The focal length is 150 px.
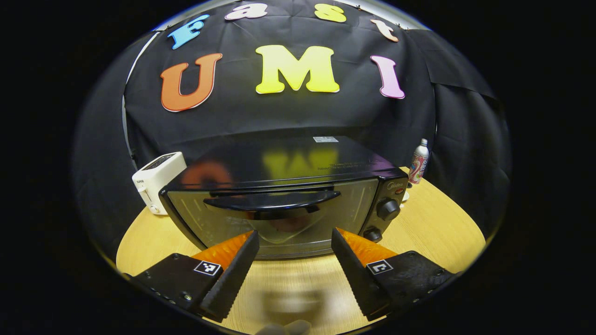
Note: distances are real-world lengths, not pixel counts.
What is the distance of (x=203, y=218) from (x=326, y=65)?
2.141ft

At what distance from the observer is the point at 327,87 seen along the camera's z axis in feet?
1.546

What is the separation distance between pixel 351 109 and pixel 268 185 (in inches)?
21.34

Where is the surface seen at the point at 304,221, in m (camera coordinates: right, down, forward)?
(0.008, 0.065, 0.162)

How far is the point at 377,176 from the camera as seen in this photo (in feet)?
0.476

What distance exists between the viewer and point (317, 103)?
493 millimetres

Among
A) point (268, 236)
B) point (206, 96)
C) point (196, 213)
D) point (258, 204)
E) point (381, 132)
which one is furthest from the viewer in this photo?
point (381, 132)

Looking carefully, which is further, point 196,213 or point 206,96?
point 206,96

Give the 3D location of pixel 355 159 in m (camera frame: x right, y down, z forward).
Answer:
(0.078, -0.017, 0.186)

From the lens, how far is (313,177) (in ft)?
0.484

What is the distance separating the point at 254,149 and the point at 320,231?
18.2 cm

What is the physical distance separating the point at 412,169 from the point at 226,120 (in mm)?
698

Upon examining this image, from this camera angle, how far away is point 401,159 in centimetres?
66.0

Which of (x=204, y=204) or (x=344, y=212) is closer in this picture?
(x=204, y=204)

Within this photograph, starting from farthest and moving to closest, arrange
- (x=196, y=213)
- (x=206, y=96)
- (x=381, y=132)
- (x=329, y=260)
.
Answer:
(x=381, y=132) > (x=206, y=96) > (x=329, y=260) > (x=196, y=213)

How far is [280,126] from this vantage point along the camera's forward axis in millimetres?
504

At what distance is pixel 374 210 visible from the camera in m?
0.163

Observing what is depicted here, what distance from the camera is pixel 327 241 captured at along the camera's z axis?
19.4cm

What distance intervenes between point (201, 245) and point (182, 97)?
582 mm

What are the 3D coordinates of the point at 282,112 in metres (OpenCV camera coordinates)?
(-0.050, -0.237, 0.486)

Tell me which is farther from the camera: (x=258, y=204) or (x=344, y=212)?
(x=344, y=212)

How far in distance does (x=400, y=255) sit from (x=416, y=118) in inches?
32.74

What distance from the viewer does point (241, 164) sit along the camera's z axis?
0.612 feet
